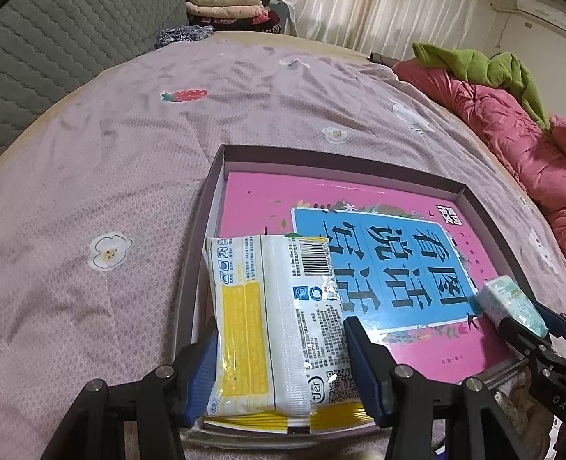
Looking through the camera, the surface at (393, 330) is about six inches away.
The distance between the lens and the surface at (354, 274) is seven inches.
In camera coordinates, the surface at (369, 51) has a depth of eighty inches.
